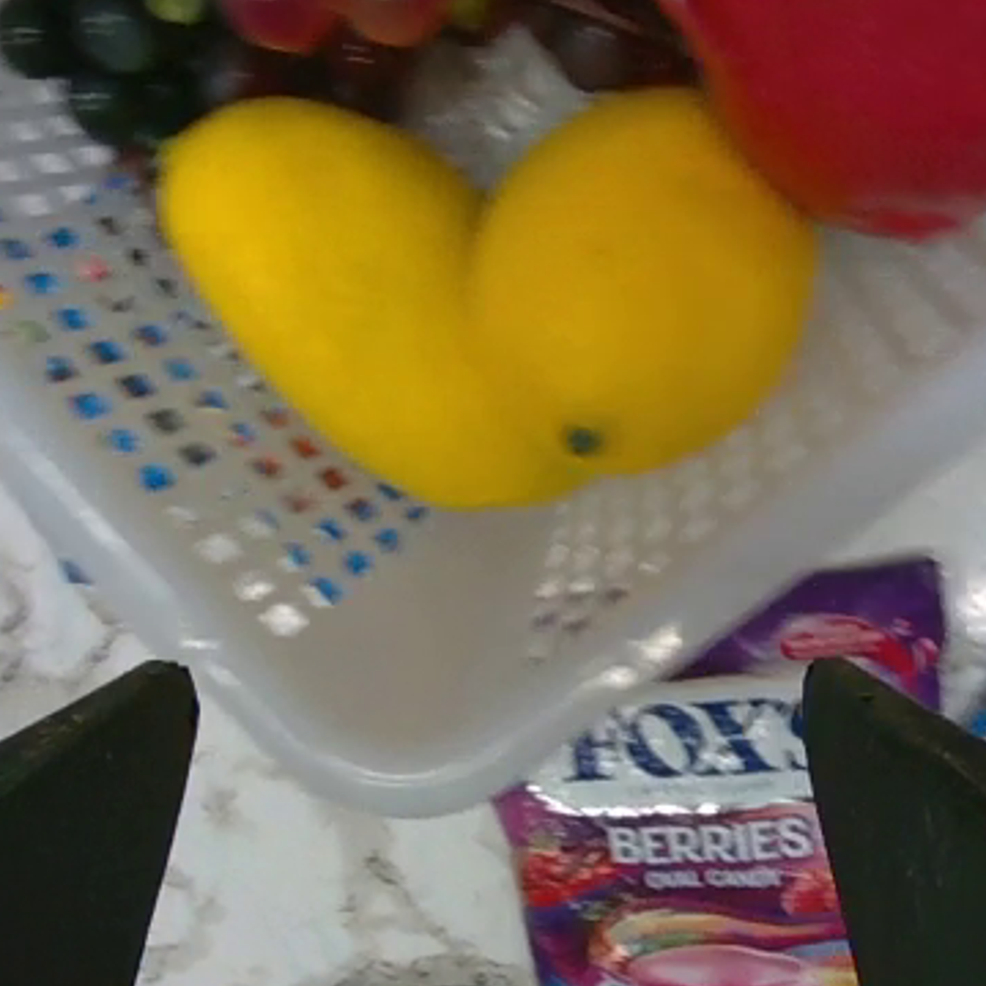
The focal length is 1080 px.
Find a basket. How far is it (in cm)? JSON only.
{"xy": [403, 650], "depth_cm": 23.5}
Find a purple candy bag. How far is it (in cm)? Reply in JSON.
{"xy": [697, 976], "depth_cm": 29.6}
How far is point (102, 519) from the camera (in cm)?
21.9
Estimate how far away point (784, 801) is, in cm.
27.8
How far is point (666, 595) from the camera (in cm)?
19.2
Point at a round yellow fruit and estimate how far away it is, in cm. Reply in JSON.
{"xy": [642, 277], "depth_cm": 18.5}
